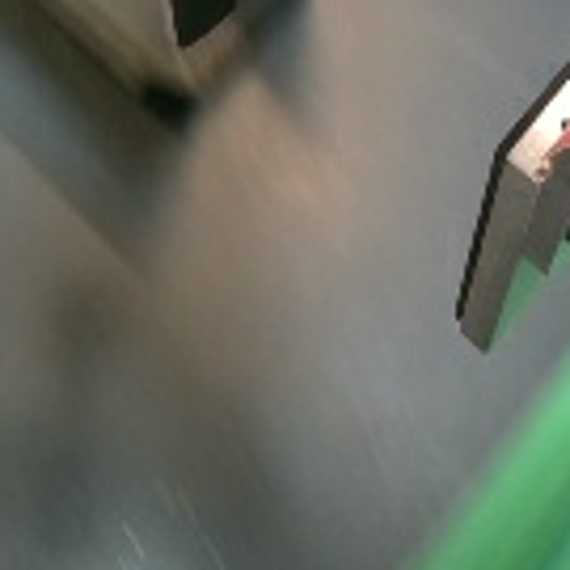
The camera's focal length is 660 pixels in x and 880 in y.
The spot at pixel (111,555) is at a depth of 8 inches.
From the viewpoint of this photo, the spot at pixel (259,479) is 8 inches away.
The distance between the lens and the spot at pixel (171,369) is 9 inches.
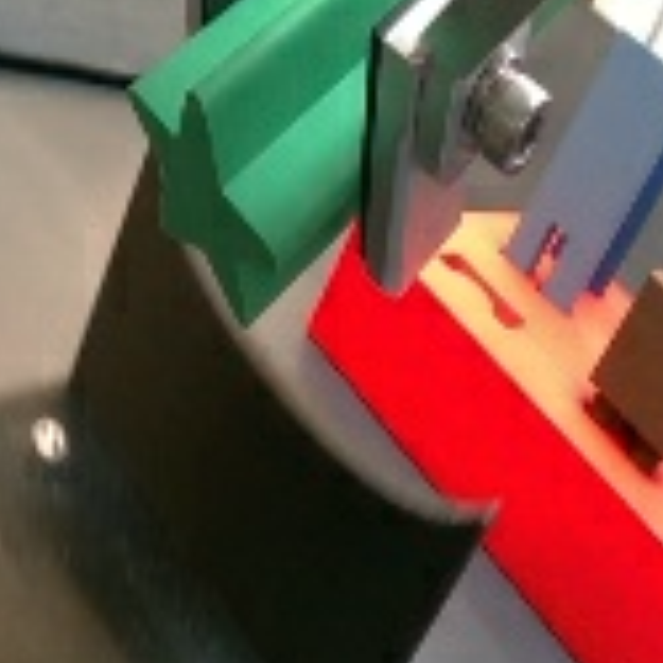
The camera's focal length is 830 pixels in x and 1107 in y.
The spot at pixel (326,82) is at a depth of 5 inches.
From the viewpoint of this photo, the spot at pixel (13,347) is 10 inches away.
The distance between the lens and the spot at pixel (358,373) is 14 inches.
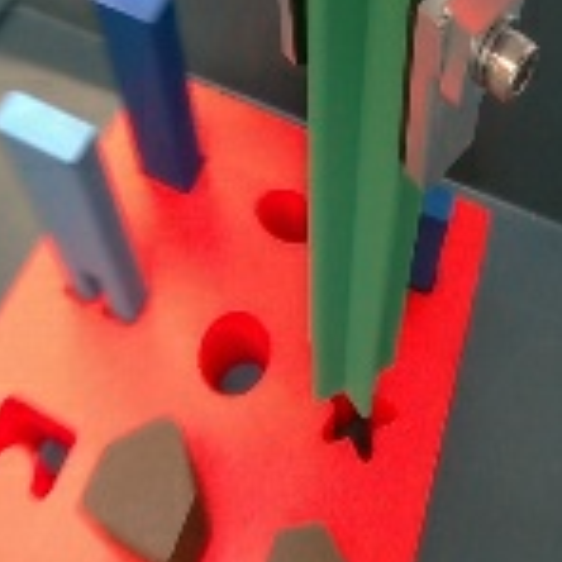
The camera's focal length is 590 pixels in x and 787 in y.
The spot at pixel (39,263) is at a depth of 13 inches.
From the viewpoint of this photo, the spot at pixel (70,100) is 18 inches away.
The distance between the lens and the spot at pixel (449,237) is 13 inches.
